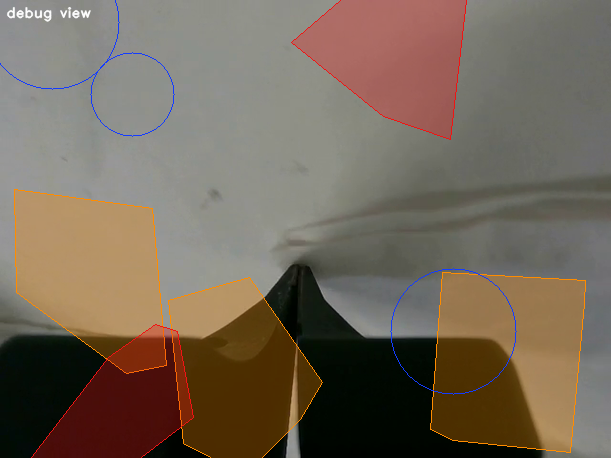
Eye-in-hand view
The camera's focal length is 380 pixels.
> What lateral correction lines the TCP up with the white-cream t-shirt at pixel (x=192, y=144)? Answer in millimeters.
left 37
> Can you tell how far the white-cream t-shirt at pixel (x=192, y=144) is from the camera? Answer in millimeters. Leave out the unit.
132
